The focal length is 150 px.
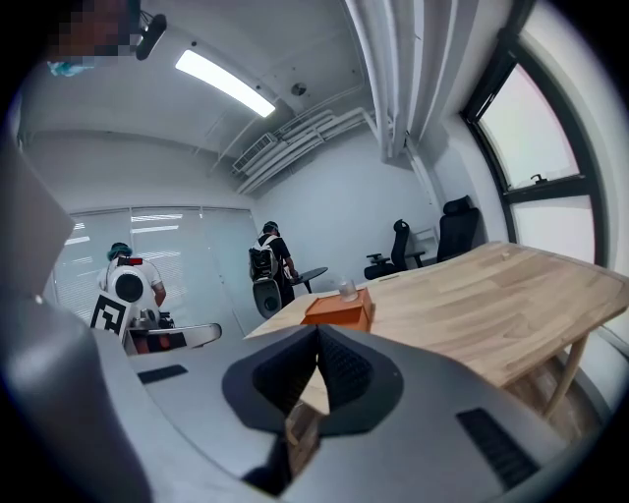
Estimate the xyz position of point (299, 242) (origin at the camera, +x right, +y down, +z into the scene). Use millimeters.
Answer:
(-336, -160, 2832)

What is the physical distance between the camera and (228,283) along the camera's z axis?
2.140 meters

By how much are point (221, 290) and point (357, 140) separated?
3.275 metres

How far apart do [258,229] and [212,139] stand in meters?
1.915

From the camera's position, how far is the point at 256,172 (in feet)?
7.924

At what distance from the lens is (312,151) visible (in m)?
2.488

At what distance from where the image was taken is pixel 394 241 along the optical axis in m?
2.132

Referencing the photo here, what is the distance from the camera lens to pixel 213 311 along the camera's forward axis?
5.911ft

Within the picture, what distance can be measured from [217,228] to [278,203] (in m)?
1.269

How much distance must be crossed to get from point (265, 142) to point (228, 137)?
0.771 m

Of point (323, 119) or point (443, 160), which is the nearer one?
point (443, 160)

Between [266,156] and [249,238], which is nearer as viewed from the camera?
[266,156]

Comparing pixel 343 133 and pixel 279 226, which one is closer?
pixel 343 133

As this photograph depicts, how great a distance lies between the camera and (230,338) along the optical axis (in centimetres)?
185.2

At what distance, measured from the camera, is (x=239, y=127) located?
186.0 centimetres

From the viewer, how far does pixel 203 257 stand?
1914 mm

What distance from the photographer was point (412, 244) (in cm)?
202.9

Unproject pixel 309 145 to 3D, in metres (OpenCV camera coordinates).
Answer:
(-0.126, -1.733, 2.154)

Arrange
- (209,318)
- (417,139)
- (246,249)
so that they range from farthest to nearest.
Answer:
(246,249)
(209,318)
(417,139)

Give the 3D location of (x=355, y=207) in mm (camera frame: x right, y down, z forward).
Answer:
(630, -698, 2328)

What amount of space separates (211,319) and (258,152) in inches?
104.39

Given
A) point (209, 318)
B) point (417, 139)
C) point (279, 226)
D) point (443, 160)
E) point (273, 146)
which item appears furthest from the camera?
point (279, 226)

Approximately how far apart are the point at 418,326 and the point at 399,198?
2.184 m
